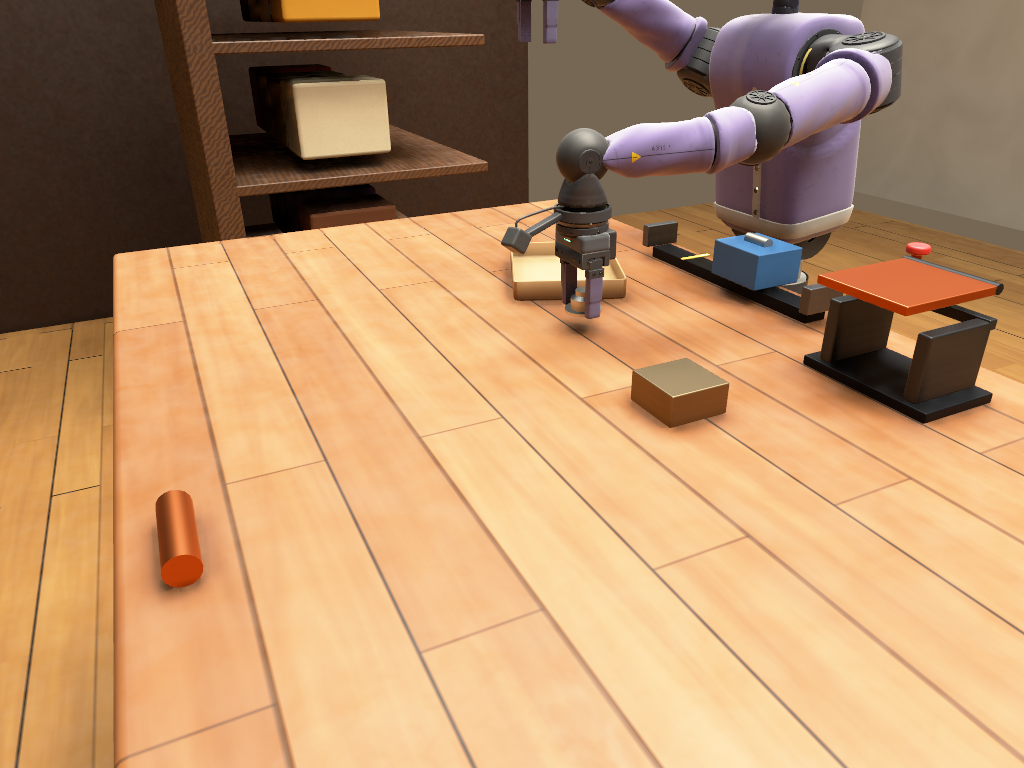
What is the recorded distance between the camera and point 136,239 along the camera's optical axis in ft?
10.51

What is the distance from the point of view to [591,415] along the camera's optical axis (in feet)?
2.51

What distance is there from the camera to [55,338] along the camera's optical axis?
3071 millimetres

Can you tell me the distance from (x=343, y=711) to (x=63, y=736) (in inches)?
49.25

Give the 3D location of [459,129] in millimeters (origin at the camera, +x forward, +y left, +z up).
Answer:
(3619, 252, 1222)

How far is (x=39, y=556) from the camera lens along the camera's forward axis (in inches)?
71.92

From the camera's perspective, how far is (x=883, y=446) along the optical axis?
0.70 meters

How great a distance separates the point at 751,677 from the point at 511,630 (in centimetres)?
15.3

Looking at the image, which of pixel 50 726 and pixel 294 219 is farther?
pixel 294 219

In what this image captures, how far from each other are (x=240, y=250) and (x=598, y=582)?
1.02 metres

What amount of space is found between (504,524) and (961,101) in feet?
16.58

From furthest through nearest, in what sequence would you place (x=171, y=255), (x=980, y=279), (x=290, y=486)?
(x=171, y=255), (x=980, y=279), (x=290, y=486)

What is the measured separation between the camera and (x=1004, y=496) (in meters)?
0.63

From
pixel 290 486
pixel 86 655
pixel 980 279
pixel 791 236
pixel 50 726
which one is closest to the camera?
pixel 290 486

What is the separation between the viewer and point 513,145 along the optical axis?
3771 mm

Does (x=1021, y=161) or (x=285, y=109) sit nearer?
(x=285, y=109)

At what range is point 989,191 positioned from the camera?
4448mm

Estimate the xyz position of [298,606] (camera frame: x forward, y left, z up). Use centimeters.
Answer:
(52.3, 14.8, -15.4)

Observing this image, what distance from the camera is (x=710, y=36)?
124.9cm

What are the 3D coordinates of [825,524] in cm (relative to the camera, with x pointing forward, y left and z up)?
(59.8, -24.9, -11.1)

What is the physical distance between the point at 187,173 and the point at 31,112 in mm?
575

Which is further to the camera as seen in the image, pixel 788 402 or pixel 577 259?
pixel 577 259

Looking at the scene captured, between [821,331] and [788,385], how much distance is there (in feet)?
0.58
